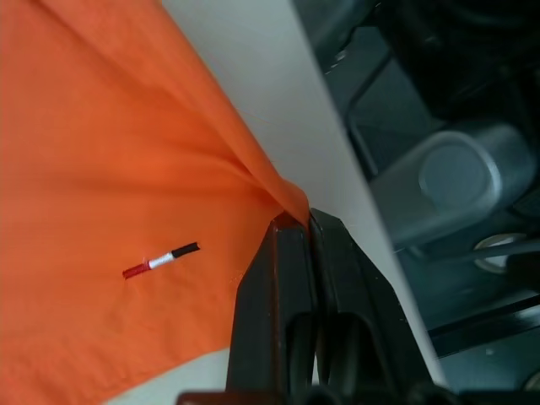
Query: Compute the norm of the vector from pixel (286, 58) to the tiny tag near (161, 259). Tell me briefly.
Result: The distance is about 0.116 meters.
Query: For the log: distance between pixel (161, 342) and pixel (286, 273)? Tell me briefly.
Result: Around 0.089 meters.
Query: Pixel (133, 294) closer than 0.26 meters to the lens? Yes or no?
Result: Yes.
